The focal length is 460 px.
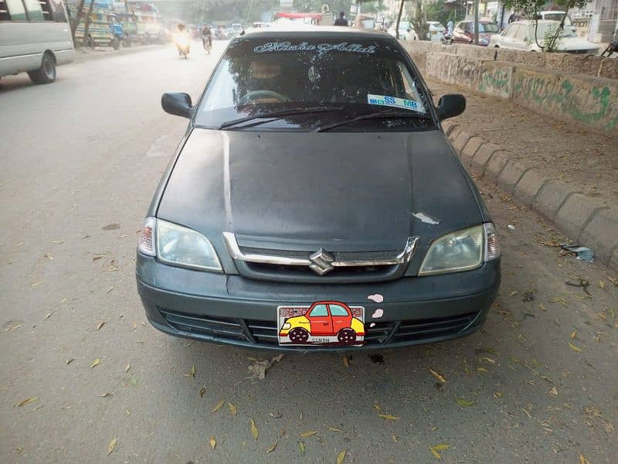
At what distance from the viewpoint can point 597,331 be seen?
2.64m

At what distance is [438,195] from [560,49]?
13173mm

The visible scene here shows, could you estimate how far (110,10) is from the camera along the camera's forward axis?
34.6 m

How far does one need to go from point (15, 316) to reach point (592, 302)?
356cm

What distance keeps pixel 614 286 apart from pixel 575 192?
3.59 feet

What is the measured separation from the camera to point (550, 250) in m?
3.58

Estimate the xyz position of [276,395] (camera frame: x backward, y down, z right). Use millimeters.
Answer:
(-2178, 777, -156)

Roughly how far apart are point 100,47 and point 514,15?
82.0 feet

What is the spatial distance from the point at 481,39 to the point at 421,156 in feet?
75.6

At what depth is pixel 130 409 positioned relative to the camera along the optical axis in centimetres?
209

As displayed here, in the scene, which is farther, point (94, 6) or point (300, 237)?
point (94, 6)

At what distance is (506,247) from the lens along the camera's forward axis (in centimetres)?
364

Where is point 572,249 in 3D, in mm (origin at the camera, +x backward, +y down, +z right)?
(-3562, 135, 2051)

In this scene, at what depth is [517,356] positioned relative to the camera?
243 cm

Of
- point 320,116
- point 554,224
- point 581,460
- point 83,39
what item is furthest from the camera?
point 83,39

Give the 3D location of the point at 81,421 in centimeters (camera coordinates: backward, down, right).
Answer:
(-202, 83, -100)

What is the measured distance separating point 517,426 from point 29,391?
2247 mm

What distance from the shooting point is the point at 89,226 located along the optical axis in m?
3.92

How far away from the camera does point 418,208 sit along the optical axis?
2.13m

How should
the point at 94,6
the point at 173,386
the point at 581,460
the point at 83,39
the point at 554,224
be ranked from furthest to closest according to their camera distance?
the point at 94,6, the point at 83,39, the point at 554,224, the point at 173,386, the point at 581,460

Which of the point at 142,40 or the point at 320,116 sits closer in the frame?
the point at 320,116

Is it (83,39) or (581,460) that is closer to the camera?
(581,460)

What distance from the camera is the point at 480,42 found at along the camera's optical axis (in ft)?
70.9
